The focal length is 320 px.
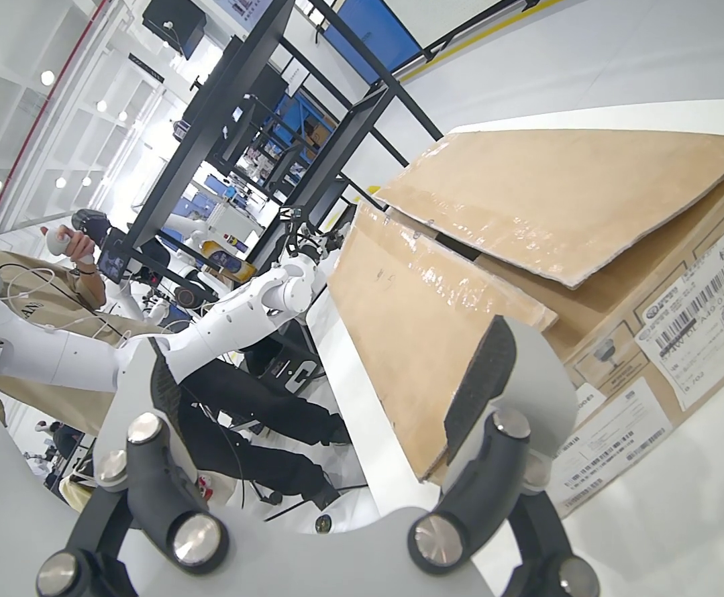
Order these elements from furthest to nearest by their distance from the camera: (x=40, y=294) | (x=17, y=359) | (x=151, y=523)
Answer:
(x=40, y=294) > (x=17, y=359) > (x=151, y=523)

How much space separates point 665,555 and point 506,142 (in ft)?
1.085

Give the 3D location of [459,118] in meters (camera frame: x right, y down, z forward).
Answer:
(0.672, -1.230, 2.289)

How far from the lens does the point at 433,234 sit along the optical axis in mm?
297

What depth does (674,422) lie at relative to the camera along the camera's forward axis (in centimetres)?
23.4

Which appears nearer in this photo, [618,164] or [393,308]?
[618,164]

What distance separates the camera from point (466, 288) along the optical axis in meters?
0.208

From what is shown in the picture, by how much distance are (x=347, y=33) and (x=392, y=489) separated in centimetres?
97.0

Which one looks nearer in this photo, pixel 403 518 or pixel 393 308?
pixel 403 518

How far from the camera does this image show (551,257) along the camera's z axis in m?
0.171

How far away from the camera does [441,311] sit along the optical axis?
0.727 feet

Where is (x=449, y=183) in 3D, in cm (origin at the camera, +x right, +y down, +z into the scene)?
(8.1, -10.5, 31.2)

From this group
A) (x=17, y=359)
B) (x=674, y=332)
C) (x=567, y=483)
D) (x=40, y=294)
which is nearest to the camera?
(x=674, y=332)

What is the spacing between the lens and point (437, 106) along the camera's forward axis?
104.89 inches

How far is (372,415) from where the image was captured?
1.529ft

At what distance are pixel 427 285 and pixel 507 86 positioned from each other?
2.347m

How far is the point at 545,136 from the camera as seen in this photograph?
26.4cm

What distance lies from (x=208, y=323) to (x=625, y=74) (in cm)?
188.0

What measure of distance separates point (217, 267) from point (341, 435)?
2.192 feet

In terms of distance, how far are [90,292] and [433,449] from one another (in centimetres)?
100.1

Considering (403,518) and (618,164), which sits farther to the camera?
(618,164)

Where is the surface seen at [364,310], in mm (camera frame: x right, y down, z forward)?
(0, 16, 316)

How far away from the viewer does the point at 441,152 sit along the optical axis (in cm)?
38.8
